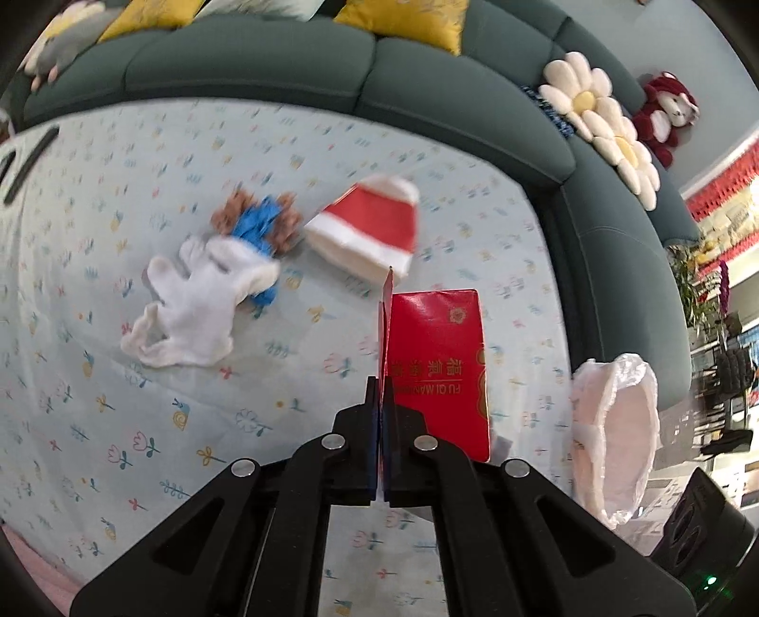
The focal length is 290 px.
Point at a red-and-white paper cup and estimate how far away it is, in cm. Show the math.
Location: (370, 228)
Edges: (321, 210), (416, 239)
Span in the image = sqrt((416 - 321)^2 + (239 - 210)^2) = 99 px
Real span ≈ 8.2 cm
Distance = focal length * real span / span in the image = 290 * 8.2 / 99 = 24.0 cm
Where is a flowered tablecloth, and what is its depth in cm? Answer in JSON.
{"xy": [143, 427], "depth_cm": 14.4}
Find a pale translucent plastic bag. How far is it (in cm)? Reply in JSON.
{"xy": [617, 427], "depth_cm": 36.3}
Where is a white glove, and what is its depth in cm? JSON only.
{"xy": [199, 304], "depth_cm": 15.9}
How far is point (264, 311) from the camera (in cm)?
20.9
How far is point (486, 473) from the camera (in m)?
0.07
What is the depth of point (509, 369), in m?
0.26
